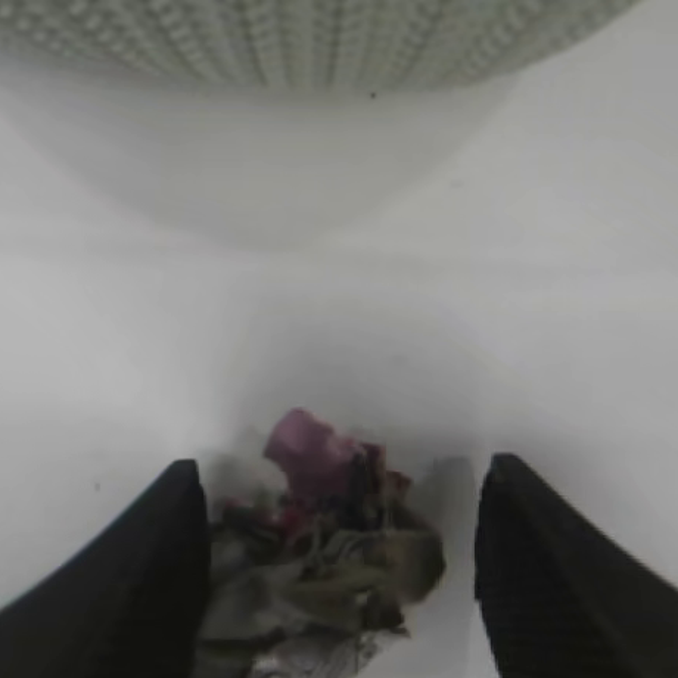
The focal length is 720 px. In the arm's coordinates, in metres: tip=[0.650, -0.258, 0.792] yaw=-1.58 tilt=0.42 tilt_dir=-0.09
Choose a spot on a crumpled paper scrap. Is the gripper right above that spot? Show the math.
Crumpled paper scrap: pixel (313, 568)
Going straight down, the gripper lands at: (339, 476)
Offset right in the image ≈ -0.005 m
Offset up in the image ≈ -0.012 m
Image right, in the arm's axes = (cos(yaw), sin(yaw)) = (cos(-1.58), sin(-1.58)) = (-0.009, -1.000)
Image up, in the arm's axes = (-sin(yaw), cos(yaw)) = (1.000, -0.009)
Move = offset right × image right + offset up × image up = -0.005 × (-0.009, -1.000) + (-0.012) × (1.000, -0.009) = (-0.012, 0.005) m
Goal = tip + move = (0.650, -0.258) + (-0.012, 0.005) = (0.638, -0.253) m
Distance to move = √((-0.012)² + 0.005²) = 0.013 m
Lined up (within 0.02 m)? 0.013 < 0.02, so yes
